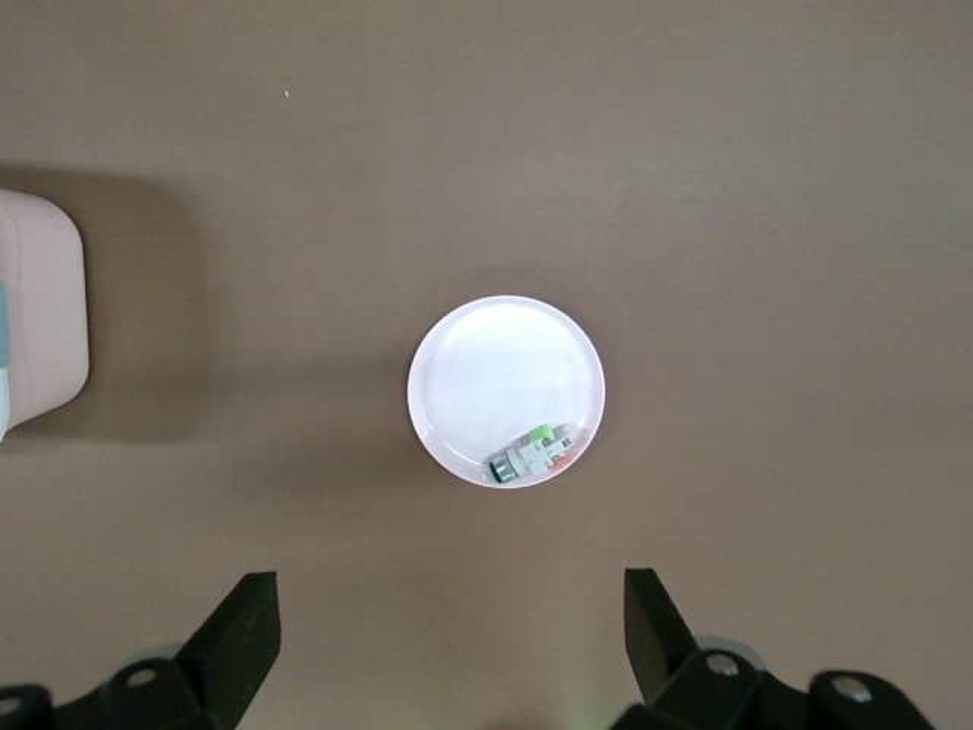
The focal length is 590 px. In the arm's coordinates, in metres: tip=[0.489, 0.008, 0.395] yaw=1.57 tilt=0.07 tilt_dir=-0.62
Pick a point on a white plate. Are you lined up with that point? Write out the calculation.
White plate: pixel (488, 365)
Spot straight below the gripper: (490, 358)
Gap right in the image ≈ -0.002 m
Gap up in the image ≈ -0.007 m
Image right, in the arm's axes = (cos(yaw), sin(yaw)) = (cos(1.57), sin(1.57)) = (0.001, 1.000)
Image up, in the arm's axes = (-sin(yaw), cos(yaw)) = (-1.000, 0.001)
Move = gap right × image right + gap up × image up = -0.002 × (0.001, 1.000) + (-0.007) × (-1.000, 0.001) = (0.007, -0.002) m
Goal = tip + move = (0.489, 0.008) + (0.007, -0.002) = (0.496, 0.006) m
Distance to move = √(0.007² + (-0.002)²) = 0.007 m
Lined up (within 0.02 m)? 0.007 < 0.02, so yes
